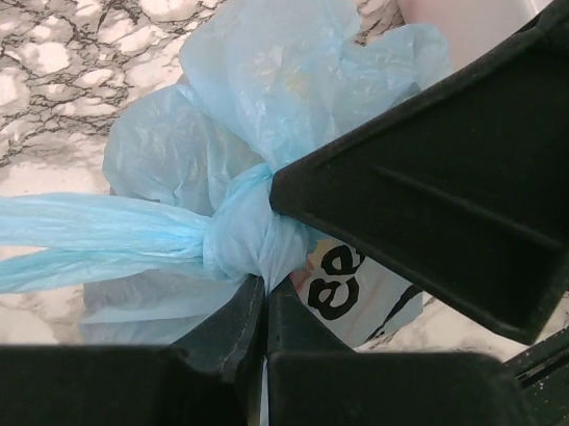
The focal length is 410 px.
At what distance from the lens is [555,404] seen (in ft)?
1.13

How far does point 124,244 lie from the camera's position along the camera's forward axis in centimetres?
16.0

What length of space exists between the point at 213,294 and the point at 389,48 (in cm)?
11.4

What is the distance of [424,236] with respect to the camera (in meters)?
0.10

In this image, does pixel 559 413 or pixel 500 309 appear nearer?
pixel 500 309

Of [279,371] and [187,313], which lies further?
[187,313]

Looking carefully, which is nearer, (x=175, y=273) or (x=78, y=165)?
(x=175, y=273)

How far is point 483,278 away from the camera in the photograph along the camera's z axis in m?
0.10

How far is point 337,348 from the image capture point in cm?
7.8

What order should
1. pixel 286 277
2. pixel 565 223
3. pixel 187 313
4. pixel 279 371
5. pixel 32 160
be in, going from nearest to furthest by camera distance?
pixel 279 371 < pixel 565 223 < pixel 286 277 < pixel 187 313 < pixel 32 160

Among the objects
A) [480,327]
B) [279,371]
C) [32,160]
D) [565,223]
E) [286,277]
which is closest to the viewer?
[279,371]

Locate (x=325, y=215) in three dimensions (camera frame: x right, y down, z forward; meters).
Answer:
(0.011, 0.001, 0.116)

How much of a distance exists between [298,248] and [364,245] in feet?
0.08

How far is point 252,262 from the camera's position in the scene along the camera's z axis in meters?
0.13

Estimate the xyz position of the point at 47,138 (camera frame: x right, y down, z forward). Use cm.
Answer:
(-16.5, -5.2, 28.4)

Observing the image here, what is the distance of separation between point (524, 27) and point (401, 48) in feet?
0.23

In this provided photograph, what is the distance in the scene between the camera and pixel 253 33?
6.00 inches

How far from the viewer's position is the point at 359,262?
0.15m

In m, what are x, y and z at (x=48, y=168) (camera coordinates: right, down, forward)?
(-0.164, -0.031, 0.283)

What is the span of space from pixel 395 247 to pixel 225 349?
5.4cm

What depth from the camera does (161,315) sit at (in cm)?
17.0
